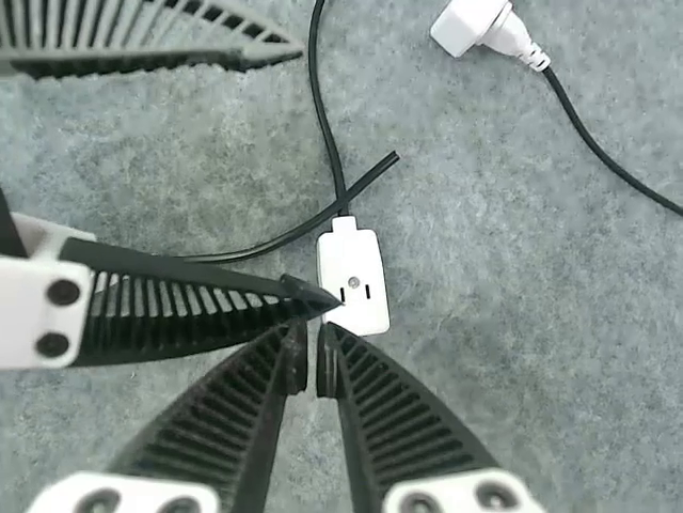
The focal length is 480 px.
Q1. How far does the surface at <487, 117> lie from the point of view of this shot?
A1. About 25.4 cm.

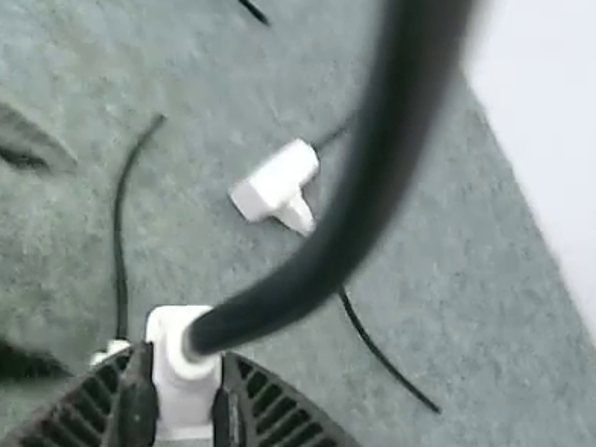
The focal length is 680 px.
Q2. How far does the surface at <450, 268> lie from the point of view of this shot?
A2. About 45.8 cm.

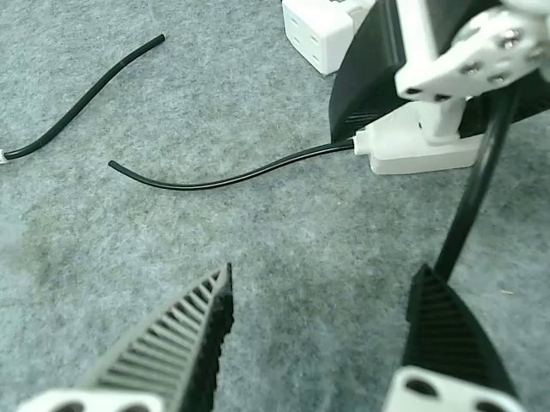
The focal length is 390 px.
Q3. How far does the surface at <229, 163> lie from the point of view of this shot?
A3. About 20.5 cm.

